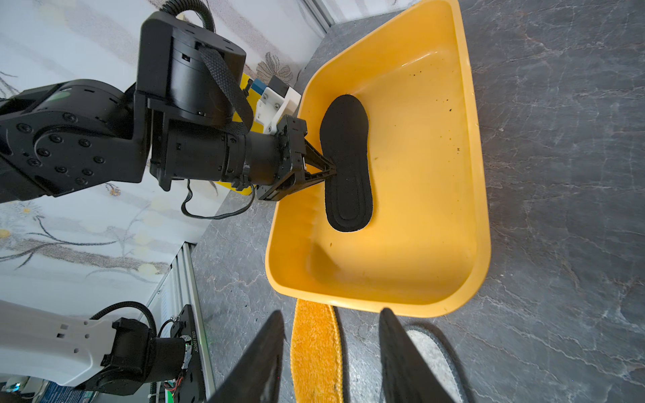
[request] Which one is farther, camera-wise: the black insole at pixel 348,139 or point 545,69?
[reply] the black insole at pixel 348,139
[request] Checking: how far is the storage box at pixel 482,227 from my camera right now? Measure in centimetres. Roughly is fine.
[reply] 16 cm
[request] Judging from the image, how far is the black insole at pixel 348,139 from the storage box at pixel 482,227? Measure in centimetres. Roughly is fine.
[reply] 24 cm
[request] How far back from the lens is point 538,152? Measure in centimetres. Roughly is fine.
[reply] 22 cm
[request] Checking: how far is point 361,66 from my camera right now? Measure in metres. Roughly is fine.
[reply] 0.38 m
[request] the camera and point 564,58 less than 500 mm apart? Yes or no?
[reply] yes
